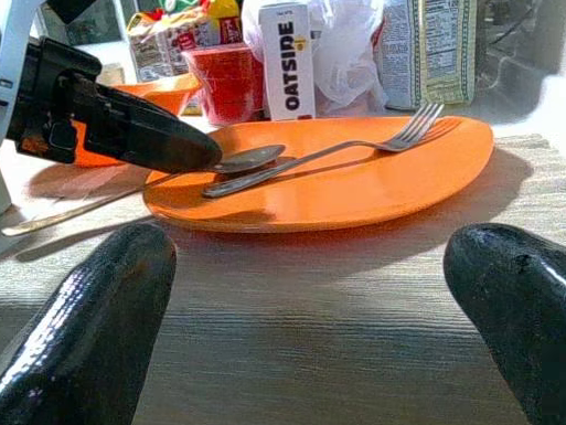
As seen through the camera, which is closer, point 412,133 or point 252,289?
point 252,289

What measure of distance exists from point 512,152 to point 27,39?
0.274m

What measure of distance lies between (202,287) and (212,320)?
2.1cm

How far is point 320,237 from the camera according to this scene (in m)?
0.206

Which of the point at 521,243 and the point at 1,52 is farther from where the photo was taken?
the point at 1,52

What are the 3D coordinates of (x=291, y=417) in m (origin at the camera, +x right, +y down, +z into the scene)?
(0.004, 0.080, 0.174)

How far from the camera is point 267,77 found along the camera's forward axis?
0.412m

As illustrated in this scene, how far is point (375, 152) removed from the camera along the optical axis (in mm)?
305

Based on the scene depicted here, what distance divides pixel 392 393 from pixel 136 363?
0.106 metres

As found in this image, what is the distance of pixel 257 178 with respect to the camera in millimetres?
278

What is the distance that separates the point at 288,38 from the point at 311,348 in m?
0.314

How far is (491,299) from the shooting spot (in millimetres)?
82

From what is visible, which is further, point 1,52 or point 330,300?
point 1,52

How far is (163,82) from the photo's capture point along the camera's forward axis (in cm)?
46.0

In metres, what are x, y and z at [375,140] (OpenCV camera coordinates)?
(0.068, -0.052, 0.326)

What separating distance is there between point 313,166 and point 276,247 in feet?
0.349

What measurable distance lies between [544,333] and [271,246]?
0.143 m

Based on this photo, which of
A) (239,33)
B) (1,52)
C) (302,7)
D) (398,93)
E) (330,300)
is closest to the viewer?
(330,300)

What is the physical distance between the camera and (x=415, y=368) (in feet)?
0.483

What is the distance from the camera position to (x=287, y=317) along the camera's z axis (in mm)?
157

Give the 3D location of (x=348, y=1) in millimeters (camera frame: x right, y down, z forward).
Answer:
(56, -181, 385)

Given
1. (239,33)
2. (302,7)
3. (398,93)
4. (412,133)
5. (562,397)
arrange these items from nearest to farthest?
(562,397), (412,133), (302,7), (398,93), (239,33)

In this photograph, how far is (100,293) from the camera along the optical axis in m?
0.069
